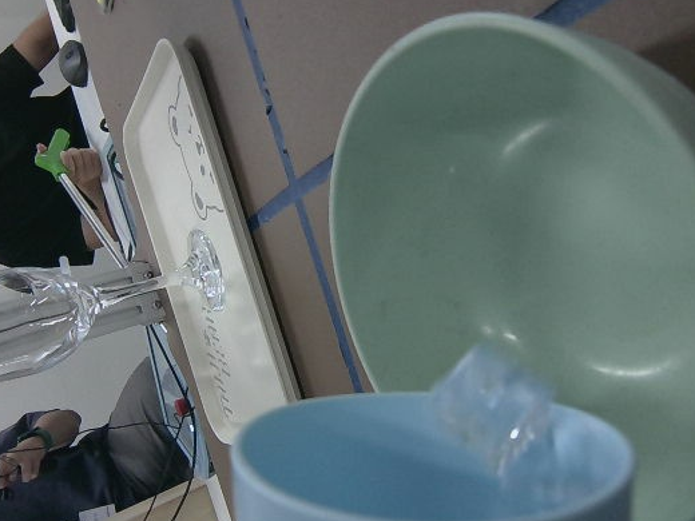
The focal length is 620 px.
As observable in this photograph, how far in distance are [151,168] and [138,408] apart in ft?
3.283

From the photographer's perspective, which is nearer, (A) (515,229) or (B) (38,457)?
(A) (515,229)

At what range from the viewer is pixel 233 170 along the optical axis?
16.67 inches

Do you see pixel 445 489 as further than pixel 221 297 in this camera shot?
No

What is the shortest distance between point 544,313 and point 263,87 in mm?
221

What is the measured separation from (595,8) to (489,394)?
0.109 metres

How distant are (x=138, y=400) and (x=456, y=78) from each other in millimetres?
1415

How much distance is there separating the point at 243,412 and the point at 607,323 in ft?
1.339

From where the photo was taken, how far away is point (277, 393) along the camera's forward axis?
45.6cm

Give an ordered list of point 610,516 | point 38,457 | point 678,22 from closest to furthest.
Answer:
point 610,516 → point 678,22 → point 38,457

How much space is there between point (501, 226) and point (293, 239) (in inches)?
7.37

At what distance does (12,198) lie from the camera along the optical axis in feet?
4.959

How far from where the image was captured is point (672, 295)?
0.533ft

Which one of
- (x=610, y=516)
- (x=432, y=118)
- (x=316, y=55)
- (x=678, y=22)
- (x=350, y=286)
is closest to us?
(x=610, y=516)

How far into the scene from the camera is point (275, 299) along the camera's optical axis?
16.48 inches

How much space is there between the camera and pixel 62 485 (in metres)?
1.533

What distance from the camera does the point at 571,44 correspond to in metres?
0.117

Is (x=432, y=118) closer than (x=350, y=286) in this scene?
Yes

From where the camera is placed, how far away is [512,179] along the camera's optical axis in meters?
0.196

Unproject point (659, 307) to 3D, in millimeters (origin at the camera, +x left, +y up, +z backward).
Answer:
(-85, -13, -167)

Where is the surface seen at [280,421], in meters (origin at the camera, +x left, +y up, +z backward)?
(0.017, -0.041, -0.158)

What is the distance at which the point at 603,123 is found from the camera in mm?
166

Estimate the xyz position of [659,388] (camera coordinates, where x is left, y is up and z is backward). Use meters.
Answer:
(-0.086, -0.035, -0.168)
